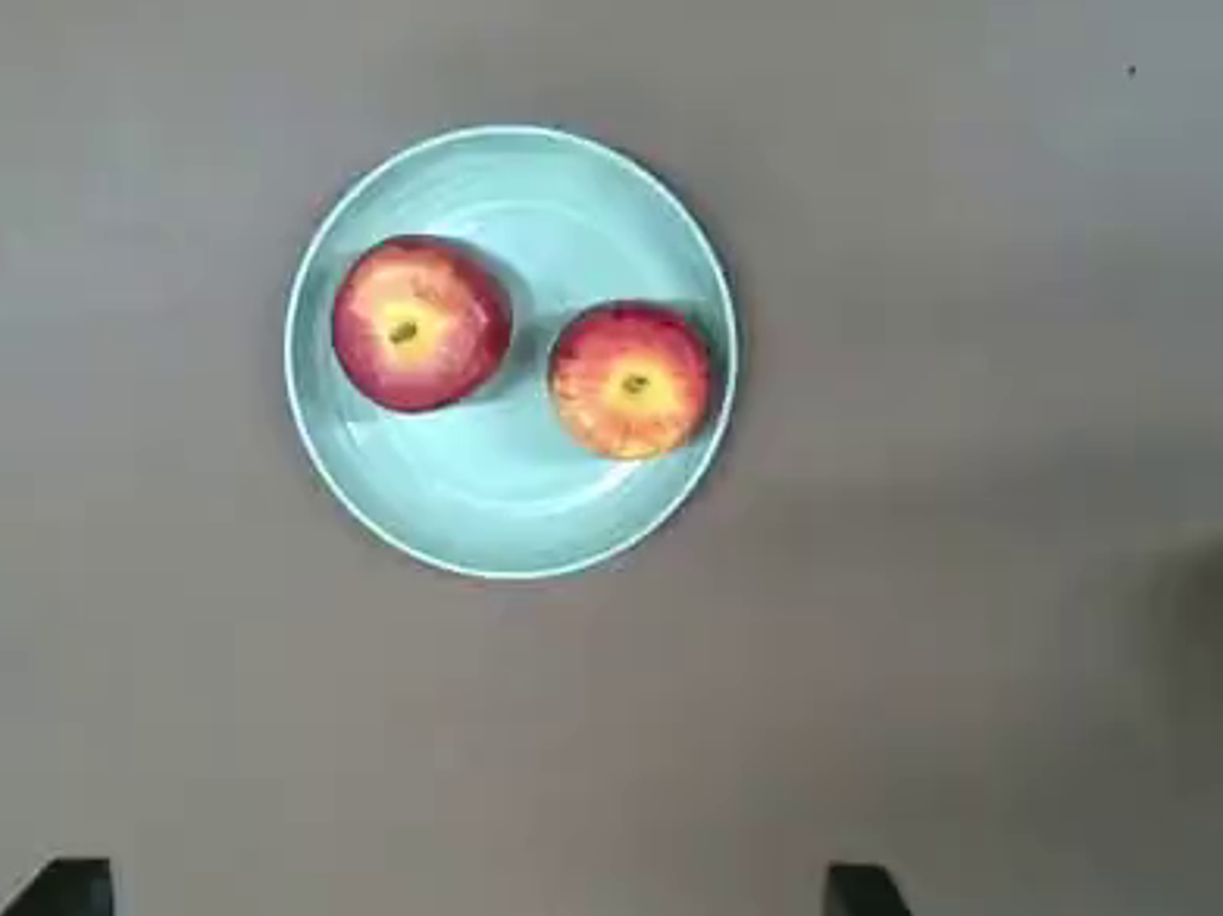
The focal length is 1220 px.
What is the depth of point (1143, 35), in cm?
52.1
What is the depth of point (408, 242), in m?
0.491
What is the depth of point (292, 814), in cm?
60.8
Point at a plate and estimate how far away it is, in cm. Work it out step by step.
Position in the image: (477, 489)
Endpoints: (286, 351), (736, 351)
Span in the image = 736 − 286 = 450 px
Real span ≈ 20.1 cm
Depth = focal length × real span ÷ span in the image = 1220 × 20.1 ÷ 450 = 54.5 cm
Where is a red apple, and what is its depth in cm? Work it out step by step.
Position in the image: (420, 317)
Endpoints: (355, 386), (479, 263)
Span in the image = √((479 − 355)² + (386 − 263)²) = 175 px
Real span ≈ 7.2 cm
Depth = focal length × real span ÷ span in the image = 1220 × 7.2 ÷ 175 = 50.2 cm
